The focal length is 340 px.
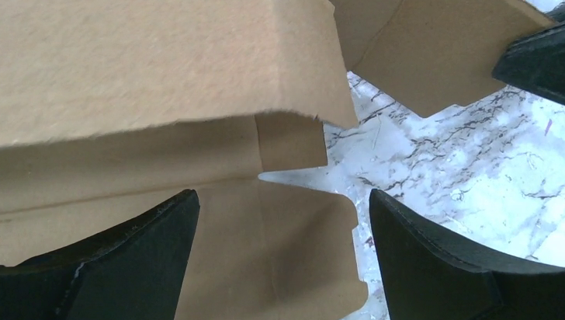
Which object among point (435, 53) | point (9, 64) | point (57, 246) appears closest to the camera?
point (9, 64)

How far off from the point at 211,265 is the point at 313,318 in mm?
61

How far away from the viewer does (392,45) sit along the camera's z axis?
13.9 cm

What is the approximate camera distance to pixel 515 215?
0.662ft

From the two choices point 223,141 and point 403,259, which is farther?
point 223,141

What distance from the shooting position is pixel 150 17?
0.072 m

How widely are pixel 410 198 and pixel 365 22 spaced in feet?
0.349

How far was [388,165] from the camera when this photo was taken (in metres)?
0.189

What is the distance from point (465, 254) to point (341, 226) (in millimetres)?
108

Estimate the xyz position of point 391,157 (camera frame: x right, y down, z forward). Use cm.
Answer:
(6.3, -0.2, 19.0)

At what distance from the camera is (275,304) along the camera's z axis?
0.174 meters

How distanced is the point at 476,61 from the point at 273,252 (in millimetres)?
127

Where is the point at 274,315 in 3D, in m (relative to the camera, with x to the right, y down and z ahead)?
(-0.004, 0.080, 0.174)

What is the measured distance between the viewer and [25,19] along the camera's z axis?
67mm

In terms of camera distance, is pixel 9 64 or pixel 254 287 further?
pixel 254 287

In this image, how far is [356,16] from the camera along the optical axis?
0.124 metres

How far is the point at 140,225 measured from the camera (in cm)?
10.3

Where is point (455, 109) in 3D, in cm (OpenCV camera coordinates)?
(10.6, -3.0, 19.9)

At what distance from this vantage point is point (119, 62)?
0.068 metres

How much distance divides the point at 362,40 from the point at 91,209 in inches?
5.73

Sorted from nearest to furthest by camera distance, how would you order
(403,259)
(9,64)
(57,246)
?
(9,64), (403,259), (57,246)

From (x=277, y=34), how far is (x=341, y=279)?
143 millimetres
